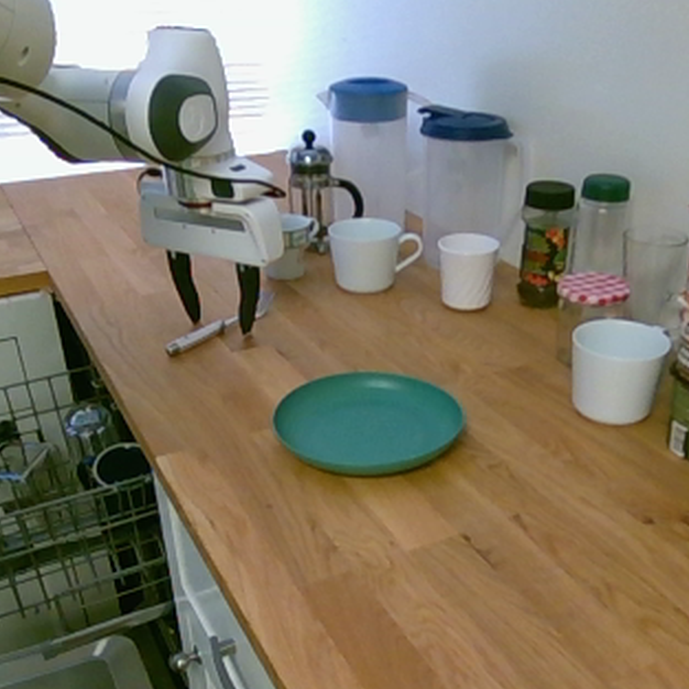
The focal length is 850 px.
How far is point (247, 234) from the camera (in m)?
0.990
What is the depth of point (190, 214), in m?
1.026
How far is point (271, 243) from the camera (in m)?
0.996
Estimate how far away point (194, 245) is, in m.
1.044
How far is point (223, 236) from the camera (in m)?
1.012
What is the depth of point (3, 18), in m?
0.622
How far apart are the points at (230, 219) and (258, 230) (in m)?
0.047
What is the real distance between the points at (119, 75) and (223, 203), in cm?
17.0
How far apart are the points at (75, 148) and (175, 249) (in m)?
0.200
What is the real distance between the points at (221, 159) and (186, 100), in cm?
11.0
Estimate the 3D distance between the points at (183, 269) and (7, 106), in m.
0.310
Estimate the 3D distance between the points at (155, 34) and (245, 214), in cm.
20.1
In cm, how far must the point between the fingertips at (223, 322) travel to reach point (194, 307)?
4.4
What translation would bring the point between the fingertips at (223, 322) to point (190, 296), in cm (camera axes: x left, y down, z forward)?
4.1, -3.3, -0.8
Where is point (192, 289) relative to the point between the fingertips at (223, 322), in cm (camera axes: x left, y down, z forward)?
3.8, -4.2, -0.8
